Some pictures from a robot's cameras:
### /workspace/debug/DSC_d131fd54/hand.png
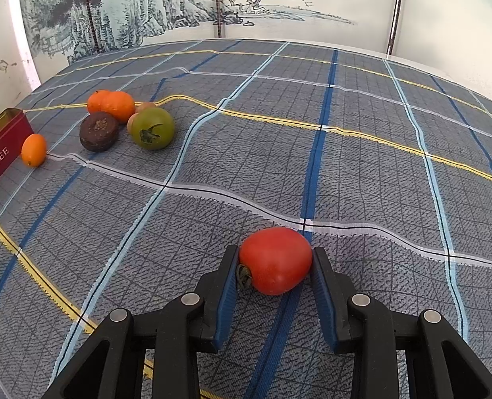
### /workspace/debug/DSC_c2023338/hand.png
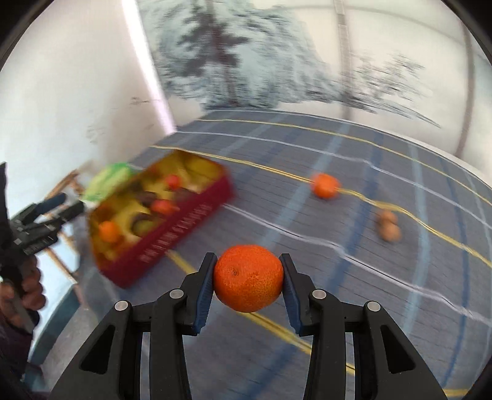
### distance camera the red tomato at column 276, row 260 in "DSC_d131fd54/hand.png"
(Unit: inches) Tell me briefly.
Depth: 4.1 inches.

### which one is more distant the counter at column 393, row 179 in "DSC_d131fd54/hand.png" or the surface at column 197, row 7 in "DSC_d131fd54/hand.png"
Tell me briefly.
The surface at column 197, row 7 in "DSC_d131fd54/hand.png" sits farther back.

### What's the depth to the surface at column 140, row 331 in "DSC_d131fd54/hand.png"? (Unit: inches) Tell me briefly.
The camera is 2.7 inches from the surface at column 140, row 331 in "DSC_d131fd54/hand.png".

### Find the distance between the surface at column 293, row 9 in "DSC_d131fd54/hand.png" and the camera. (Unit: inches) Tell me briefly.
It's roughly 19.7 inches from the lens.

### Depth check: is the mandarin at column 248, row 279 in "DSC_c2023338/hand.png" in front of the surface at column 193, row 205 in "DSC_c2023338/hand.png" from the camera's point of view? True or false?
True

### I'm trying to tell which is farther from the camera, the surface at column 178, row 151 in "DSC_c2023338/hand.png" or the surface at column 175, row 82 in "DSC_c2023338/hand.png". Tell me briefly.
I'd go with the surface at column 175, row 82 in "DSC_c2023338/hand.png".

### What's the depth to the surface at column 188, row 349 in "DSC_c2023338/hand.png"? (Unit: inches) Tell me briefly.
Around 5.8 inches.

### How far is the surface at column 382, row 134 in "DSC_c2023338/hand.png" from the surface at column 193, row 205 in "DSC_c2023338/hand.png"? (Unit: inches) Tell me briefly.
approx 20.2 inches

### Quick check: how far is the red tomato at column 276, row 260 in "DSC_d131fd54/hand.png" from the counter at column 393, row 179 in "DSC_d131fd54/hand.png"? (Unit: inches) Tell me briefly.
My estimate is 4.9 inches.

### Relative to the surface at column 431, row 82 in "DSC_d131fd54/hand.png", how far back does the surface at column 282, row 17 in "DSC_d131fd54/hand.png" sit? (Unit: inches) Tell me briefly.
Close to 8.2 inches.

